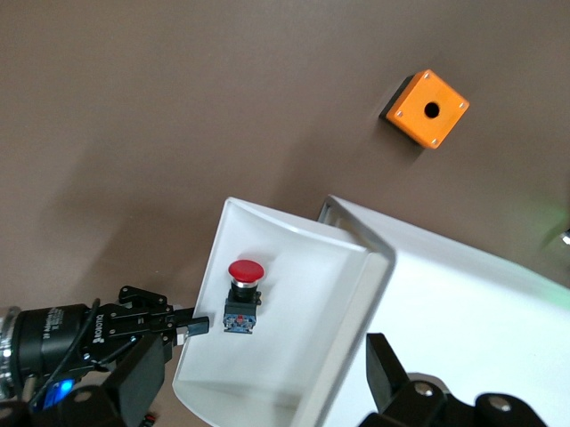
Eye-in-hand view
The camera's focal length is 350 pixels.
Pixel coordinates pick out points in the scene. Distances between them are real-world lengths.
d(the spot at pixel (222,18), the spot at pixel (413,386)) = 19.4 inches
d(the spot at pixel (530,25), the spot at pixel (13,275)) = 33.8 inches
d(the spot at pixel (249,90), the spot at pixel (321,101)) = 4.1 inches
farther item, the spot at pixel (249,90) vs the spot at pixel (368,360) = The spot at pixel (249,90)
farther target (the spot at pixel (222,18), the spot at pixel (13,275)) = The spot at pixel (13,275)
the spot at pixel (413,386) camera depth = 4.2 inches
